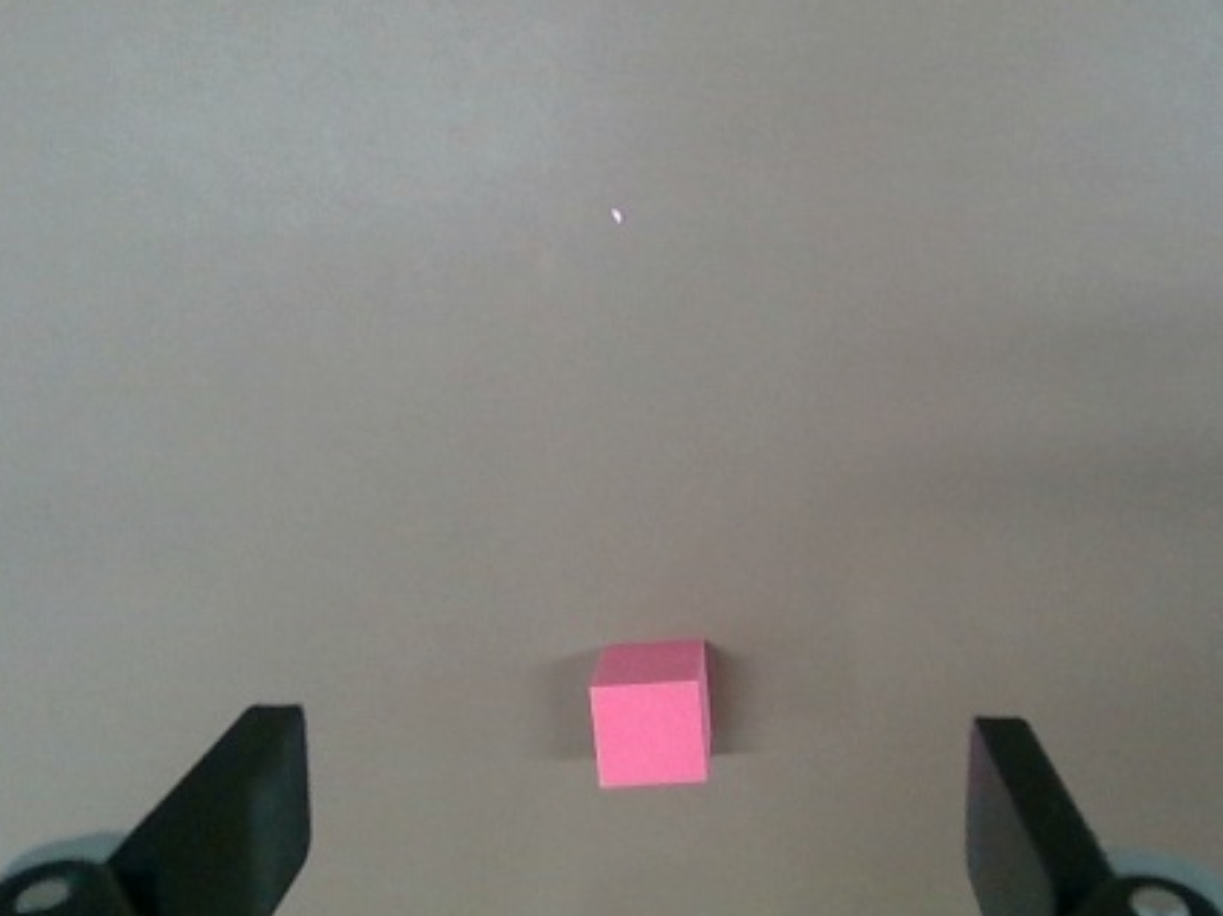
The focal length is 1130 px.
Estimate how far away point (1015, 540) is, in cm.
65.5
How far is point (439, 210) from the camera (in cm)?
63.7
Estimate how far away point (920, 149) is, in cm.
62.7
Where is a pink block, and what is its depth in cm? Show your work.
Position in the image: (653, 734)
Endpoints: (646, 645), (653, 784)
Size in pixels = √((653 − 646)² + (784 − 645)²) = 139 px
Physical size ≈ 7.6 cm
Depth = focal length × physical size / size in pixels = 1130 × 7.6 / 139 = 61.8 cm
